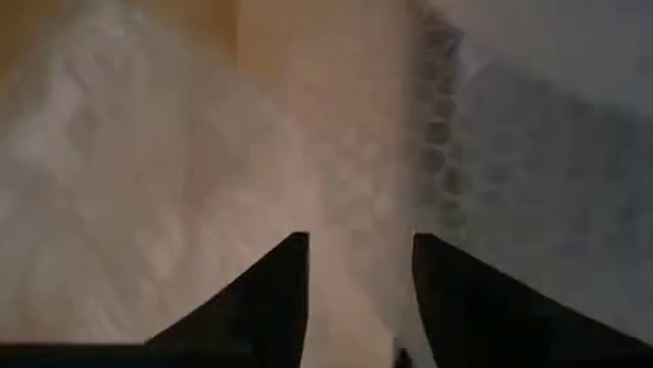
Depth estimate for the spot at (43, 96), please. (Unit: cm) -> ~33.5 centimeters
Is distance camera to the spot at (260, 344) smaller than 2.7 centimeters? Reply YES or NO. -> NO
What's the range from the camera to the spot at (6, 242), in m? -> ~0.342 meters
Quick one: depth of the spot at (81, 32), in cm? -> ~33.8 centimeters
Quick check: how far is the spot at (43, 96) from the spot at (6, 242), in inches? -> ~4.8 inches
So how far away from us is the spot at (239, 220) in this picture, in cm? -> ~39.9 centimeters
